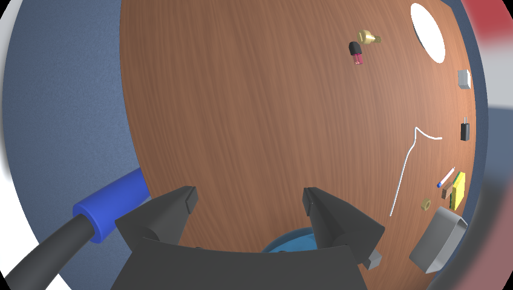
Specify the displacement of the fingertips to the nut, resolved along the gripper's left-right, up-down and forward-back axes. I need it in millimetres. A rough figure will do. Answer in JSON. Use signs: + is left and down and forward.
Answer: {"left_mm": -388, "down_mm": 139, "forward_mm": 100}
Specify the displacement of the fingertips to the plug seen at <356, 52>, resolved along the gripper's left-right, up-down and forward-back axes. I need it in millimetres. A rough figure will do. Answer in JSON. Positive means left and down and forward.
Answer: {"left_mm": -141, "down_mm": -130, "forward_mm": 127}
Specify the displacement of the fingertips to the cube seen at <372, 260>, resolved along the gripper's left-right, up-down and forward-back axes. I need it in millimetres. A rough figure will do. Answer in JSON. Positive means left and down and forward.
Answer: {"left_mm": -232, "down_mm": 220, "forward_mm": 53}
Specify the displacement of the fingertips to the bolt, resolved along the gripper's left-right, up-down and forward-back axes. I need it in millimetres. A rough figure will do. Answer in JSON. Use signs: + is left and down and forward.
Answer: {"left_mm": -161, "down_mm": -157, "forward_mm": 125}
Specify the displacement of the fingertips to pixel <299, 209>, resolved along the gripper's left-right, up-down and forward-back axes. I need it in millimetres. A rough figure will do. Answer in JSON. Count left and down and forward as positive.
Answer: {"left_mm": -66, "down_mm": 93, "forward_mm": 91}
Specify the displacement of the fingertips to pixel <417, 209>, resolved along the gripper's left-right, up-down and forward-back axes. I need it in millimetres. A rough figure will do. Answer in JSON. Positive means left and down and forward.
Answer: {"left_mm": -375, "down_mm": 156, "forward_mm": 108}
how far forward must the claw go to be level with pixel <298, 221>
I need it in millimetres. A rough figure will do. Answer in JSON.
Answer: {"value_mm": 87}
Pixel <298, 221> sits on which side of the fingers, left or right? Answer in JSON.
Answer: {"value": "right"}
